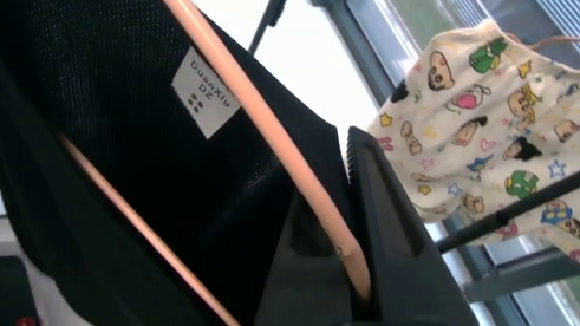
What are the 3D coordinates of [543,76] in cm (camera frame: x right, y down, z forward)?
(31.5, -10.7, 45.2)

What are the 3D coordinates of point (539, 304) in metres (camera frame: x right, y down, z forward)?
(0.858, 0.487, 1.281)

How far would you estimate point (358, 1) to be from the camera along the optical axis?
5.964 feet

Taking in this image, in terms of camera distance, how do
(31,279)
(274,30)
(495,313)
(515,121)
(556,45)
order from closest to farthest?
(515,121) → (31,279) → (556,45) → (495,313) → (274,30)

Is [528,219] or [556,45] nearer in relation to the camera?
[528,219]

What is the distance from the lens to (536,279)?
3.756ft

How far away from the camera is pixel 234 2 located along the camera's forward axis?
1.67m

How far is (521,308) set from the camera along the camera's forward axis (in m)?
1.34

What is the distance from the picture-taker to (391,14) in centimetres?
165.9

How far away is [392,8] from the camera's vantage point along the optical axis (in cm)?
164.7

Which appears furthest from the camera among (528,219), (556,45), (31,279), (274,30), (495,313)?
(274,30)

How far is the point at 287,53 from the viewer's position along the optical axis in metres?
1.64

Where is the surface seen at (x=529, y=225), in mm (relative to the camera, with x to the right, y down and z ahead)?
(409, 106, 633)

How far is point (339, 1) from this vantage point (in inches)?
73.55

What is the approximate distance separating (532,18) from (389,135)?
36.75 inches

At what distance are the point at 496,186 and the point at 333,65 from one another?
121.8 centimetres

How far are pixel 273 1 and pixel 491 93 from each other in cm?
65.4

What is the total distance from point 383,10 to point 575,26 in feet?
2.67

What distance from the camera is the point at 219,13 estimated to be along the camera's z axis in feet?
5.24

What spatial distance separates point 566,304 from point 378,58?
3.960ft

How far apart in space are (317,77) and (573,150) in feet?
3.97

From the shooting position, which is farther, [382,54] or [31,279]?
[382,54]

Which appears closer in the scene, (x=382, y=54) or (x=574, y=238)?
(x=574, y=238)
